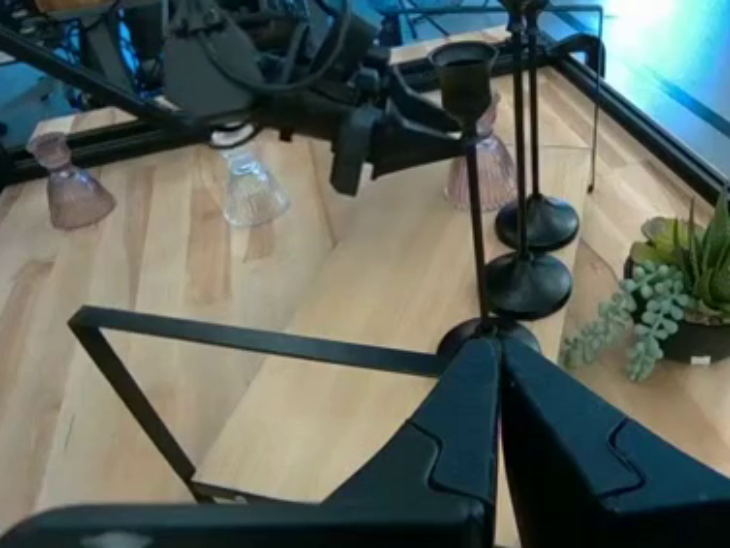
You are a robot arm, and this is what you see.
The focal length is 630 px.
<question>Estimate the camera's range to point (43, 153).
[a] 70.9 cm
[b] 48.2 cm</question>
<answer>[a]</answer>
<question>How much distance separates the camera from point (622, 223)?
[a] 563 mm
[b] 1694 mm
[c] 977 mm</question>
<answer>[a]</answer>
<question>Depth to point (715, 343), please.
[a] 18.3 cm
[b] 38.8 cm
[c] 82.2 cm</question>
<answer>[b]</answer>
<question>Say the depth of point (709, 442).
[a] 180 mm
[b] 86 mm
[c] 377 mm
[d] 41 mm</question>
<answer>[c]</answer>
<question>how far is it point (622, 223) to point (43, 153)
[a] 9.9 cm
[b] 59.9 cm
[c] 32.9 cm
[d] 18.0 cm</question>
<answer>[b]</answer>
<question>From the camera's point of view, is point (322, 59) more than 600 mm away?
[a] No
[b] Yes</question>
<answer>[a]</answer>
